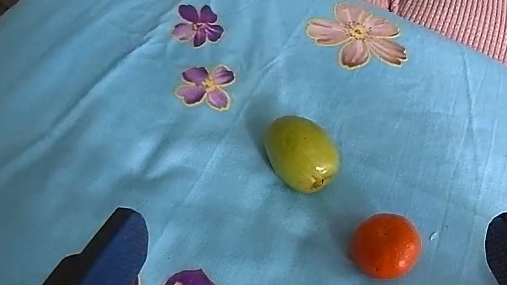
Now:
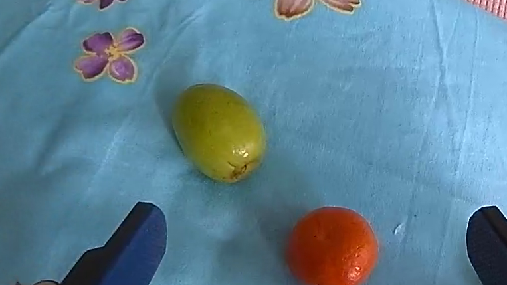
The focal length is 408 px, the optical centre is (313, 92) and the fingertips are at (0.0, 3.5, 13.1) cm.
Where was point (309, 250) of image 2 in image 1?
[371, 244]
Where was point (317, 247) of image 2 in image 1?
[378, 241]
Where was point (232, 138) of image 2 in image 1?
[316, 158]
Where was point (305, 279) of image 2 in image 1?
[366, 265]
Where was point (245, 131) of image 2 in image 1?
[325, 154]
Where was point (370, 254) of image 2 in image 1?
[415, 250]
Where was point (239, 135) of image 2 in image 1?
[321, 156]
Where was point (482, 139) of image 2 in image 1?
[500, 172]
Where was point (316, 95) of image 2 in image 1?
[373, 130]
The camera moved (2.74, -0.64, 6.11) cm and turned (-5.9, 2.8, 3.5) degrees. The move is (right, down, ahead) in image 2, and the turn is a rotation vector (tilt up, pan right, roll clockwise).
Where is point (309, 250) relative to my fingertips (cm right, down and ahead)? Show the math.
In image 1: (371, 244)
Lens distortion: small
With the camera's turn undone = (371, 244) rotated by (5.9, -2.8, -3.5) degrees = (357, 194)
Disparity in y = 194 - 250 = -56 px
Pixels from centre = 194 - 92 = 102 px
Depth = (focal length * move down - pixels from centre * move ahead) / disparity = (408 * (-0.64) - 102 * 6.11) / (-56) = (-261.12 - 623.22) / (-56) = -884.34 / (-56) = 15.8 cm
Right of the camera: about -0.1 cm
Down from the camera: about 6.5 cm
Offset = (right, down, depth) - fingertips = (-0.1, 6.5, 15.8) - (0.0, 3.5, 13.1) = (-0.1, 3.0, 2.7) cm
Would the fingertips close on that exact spot? no
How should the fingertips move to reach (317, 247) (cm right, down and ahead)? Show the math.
In image 1: (378, 241)
Lens distortion: small
With the camera's turn undone = (378, 241) rotated by (5.9, -2.8, -3.5) degrees = (363, 191)
Disparity in y = 191 - 247 = -56 px
Pixels from centre = 191 - 92 = 99 px
Depth = (focal length * move down - pixels from centre * move ahead) / disparity = (408 * (-0.64) - 99 * 6.11) / (-56) = (-261.12 - 604.89) / (-56) = -866.01 / (-56) = 15.5 cm
Right of the camera: about 0.2 cm
Down from the camera: about 6.2 cm
Offset = (right, down, depth) - fingertips = (0.2, 6.2, 15.5) - (0.0, 3.5, 13.1) = (0.2, 2.7, 2.4) cm
Would the fingertips close on that exact spot? no
